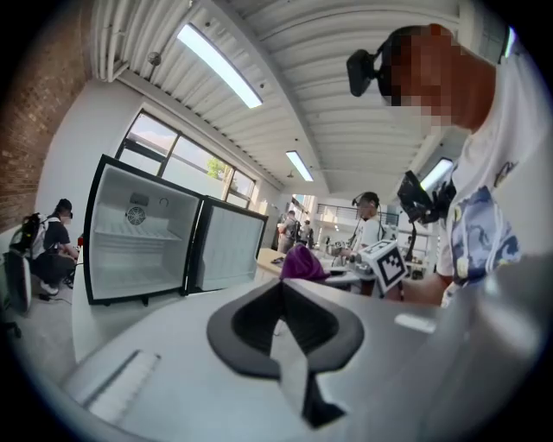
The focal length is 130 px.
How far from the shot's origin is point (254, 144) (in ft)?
8.845

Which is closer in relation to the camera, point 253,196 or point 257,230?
point 257,230

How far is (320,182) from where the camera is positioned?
3.440 meters

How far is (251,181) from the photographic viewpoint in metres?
4.037

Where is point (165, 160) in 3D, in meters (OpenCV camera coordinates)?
(-2.142, -1.066, 1.912)

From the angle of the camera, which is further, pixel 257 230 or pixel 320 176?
pixel 320 176

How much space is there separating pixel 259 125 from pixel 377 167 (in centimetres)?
248.2

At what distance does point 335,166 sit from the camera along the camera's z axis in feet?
8.894

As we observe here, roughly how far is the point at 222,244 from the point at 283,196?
12.843ft

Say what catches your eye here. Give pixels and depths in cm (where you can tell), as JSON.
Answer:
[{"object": "cloth", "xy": [300, 262], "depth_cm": 21.8}, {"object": "fridge", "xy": [130, 247]}]

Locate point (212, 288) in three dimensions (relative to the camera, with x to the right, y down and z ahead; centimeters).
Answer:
(-31.0, 34.2, 52.9)

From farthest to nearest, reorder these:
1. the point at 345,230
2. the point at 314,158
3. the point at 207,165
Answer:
the point at 345,230 > the point at 207,165 > the point at 314,158

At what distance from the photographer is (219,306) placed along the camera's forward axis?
0.207 ft

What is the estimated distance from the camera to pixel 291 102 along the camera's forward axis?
1286mm

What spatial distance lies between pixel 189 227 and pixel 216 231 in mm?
116

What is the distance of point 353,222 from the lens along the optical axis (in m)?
3.448

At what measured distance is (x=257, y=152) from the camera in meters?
3.022

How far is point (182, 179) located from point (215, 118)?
1.389m
